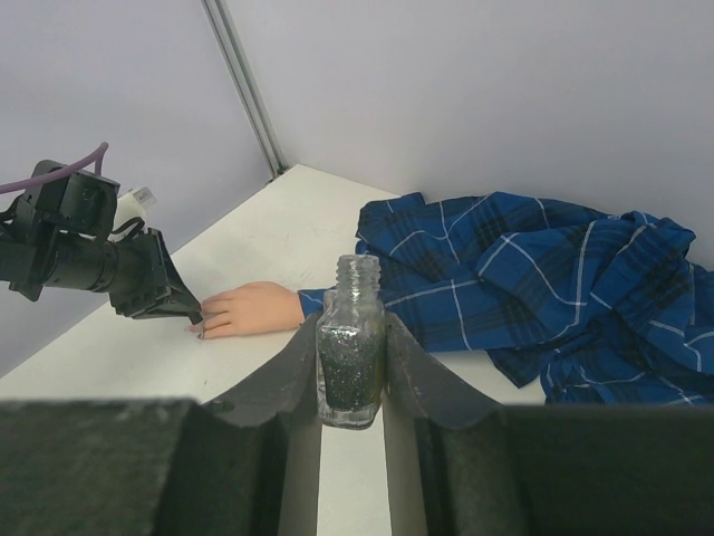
Q: Which is closest to the camera between the surface at (453, 408) and the crumpled blue checked shirt at (536, 280)?
A: The surface at (453, 408).
Q: How far is the surface at (447, 160) from me, looking through this camera, in mm?
A: 616 millimeters.
Q: Calculate the distance from the surface at (267, 175) to the crumpled blue checked shirt at (536, 280). Report lengths in mm.
A: 685 millimeters.
